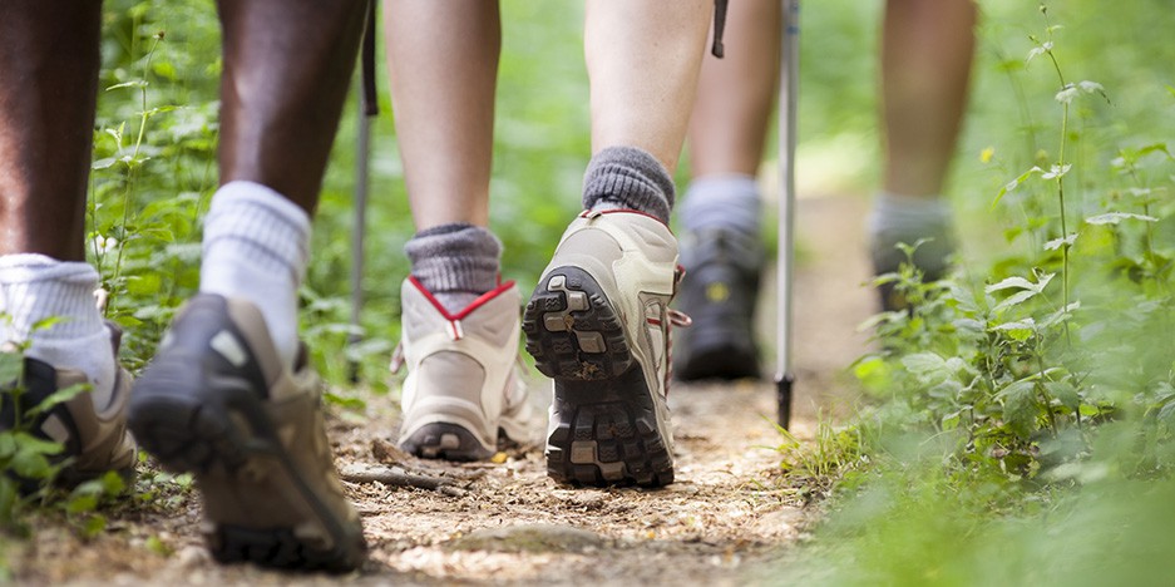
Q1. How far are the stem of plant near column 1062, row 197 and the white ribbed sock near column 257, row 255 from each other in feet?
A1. The distance is about 2.4 ft.

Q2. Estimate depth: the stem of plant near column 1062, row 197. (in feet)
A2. Maybe 5.2 ft.

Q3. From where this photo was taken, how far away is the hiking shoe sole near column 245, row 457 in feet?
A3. About 3.9 ft.

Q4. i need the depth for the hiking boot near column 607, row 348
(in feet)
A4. Around 4.9 ft.

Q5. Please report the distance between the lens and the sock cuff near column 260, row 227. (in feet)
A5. Approximately 4.0 ft.

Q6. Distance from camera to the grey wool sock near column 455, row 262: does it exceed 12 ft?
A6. No.

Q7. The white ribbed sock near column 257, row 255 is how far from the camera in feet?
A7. It's about 4.0 ft away.

